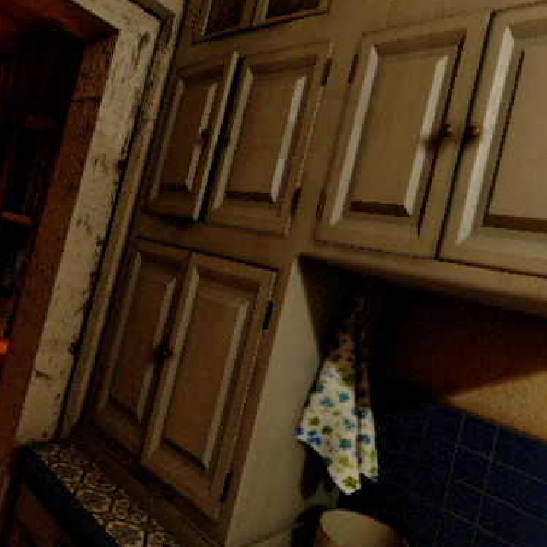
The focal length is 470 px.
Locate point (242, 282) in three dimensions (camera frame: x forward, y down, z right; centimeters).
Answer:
(115, 2, -8)

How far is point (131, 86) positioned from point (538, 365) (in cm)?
141

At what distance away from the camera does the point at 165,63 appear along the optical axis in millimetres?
1496

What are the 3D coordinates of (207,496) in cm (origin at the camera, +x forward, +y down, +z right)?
(111, 52, -16)

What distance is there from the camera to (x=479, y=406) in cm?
126

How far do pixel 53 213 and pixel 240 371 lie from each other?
869 mm

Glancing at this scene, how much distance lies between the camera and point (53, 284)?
1.41 metres

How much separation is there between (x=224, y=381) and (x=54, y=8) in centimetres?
122

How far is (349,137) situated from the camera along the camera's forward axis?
1012 millimetres

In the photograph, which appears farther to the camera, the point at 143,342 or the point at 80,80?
the point at 80,80

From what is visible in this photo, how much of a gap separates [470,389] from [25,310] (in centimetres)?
137

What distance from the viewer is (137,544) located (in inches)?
42.6

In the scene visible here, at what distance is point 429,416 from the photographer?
1303 mm

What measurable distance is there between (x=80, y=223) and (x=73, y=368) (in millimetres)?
478

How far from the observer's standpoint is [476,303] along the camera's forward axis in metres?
1.30

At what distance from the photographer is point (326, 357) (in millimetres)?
1227

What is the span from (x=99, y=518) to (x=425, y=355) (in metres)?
0.95

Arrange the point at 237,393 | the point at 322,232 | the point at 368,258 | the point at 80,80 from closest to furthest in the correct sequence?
the point at 368,258
the point at 322,232
the point at 237,393
the point at 80,80

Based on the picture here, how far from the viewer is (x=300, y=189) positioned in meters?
1.08

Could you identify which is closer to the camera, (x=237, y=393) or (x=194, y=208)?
(x=237, y=393)

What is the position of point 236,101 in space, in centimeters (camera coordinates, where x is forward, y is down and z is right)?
(126, -48, -11)

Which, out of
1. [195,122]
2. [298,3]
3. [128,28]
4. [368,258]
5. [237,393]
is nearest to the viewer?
[368,258]

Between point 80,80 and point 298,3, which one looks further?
point 80,80
